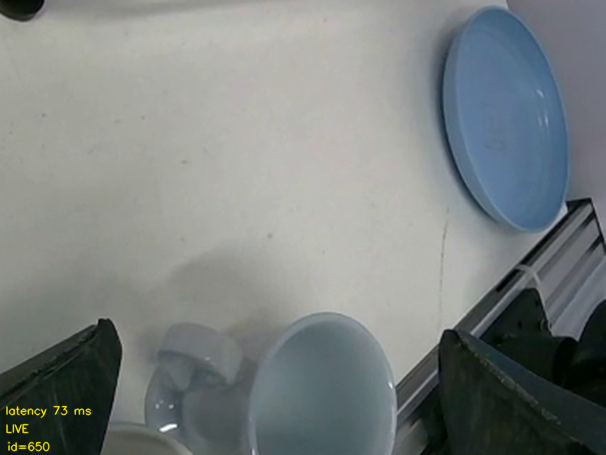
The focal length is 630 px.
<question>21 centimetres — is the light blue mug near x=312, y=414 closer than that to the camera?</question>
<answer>No</answer>
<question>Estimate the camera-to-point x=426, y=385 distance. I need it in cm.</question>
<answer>About 45.6 centimetres</answer>
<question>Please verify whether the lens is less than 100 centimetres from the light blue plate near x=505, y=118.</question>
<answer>Yes</answer>
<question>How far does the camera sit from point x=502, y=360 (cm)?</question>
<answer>About 11.7 centimetres</answer>
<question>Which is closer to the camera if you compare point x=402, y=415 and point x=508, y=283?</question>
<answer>Point x=402, y=415</answer>
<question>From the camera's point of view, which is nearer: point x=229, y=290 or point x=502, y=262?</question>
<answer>Point x=229, y=290</answer>
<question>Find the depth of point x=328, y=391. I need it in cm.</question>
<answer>About 29.7 centimetres</answer>
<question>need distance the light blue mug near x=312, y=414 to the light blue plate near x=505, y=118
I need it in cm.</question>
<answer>About 38.2 centimetres</answer>
